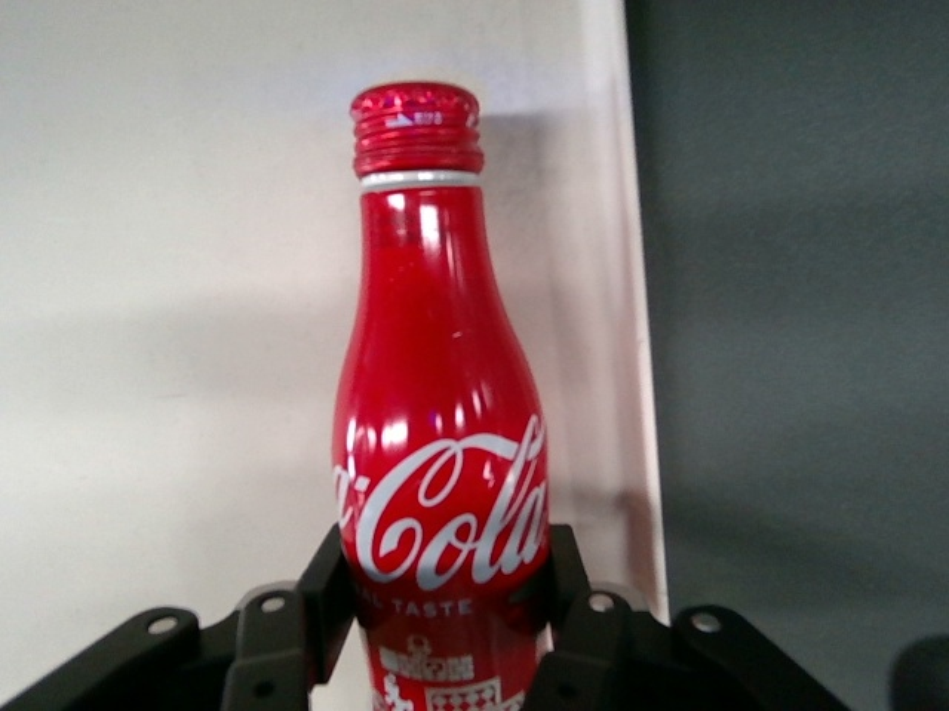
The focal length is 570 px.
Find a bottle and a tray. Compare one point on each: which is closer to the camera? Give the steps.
Bottle: at (436, 446), depth ~ 11.3 cm
Tray: at (163, 295), depth ~ 17.3 cm
Depths: 11.3 < 17.3
Answer: bottle
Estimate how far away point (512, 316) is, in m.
0.163
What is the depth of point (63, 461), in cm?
19.0
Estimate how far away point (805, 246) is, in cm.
14.7
